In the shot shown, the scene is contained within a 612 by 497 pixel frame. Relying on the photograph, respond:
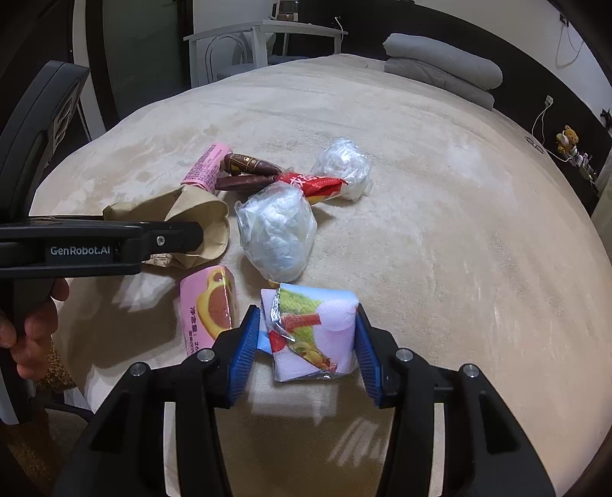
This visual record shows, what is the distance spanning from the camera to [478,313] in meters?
0.139

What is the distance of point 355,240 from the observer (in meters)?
0.168

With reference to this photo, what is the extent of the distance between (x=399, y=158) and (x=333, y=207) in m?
0.119

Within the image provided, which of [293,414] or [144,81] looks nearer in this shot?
[293,414]

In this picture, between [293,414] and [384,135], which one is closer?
[293,414]

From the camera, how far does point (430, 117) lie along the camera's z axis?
362 mm

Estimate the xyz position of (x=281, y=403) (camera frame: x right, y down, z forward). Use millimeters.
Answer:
(-12, 81, 108)

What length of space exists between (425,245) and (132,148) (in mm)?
412

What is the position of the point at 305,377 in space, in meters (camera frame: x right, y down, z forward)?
(0.001, 0.060, 0.103)

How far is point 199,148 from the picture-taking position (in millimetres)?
256

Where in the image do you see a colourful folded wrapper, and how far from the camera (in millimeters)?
(314, 337), 100 millimeters

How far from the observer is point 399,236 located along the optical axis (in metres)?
0.169

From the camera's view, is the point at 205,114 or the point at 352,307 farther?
the point at 205,114

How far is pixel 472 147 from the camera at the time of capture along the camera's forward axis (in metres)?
0.300

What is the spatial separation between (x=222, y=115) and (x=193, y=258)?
279mm

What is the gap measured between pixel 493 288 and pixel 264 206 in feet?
0.649

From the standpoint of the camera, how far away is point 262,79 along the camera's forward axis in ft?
1.645

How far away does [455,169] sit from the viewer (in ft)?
0.784
